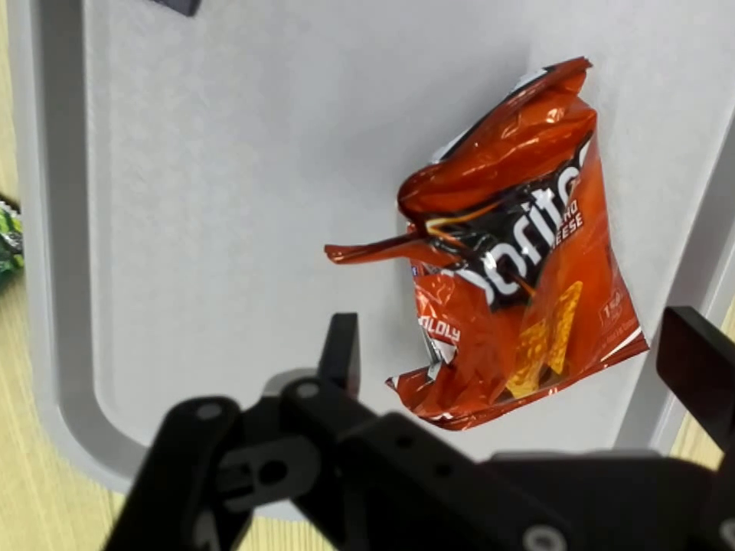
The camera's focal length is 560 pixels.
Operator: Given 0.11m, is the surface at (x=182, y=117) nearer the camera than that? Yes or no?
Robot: no
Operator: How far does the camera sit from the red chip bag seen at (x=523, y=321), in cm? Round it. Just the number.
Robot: 18
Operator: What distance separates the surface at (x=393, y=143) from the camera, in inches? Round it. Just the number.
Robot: 9
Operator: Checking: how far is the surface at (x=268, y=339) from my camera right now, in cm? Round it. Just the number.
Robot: 27
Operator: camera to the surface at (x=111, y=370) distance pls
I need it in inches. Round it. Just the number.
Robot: 11
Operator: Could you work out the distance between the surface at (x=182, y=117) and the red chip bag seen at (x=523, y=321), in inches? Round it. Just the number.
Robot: 6
